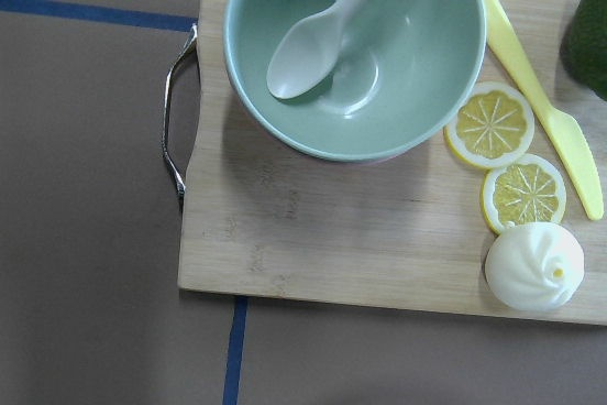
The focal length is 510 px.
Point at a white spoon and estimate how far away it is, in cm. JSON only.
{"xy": [305, 57], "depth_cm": 30.2}
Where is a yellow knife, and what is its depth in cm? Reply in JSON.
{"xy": [561, 127], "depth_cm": 34.2}
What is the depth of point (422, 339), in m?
0.35
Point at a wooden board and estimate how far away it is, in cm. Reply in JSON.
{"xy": [288, 225], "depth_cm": 33.8}
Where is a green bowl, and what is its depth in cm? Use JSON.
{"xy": [403, 77], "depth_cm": 30.5}
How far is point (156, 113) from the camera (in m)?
0.34
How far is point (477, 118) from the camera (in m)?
0.34
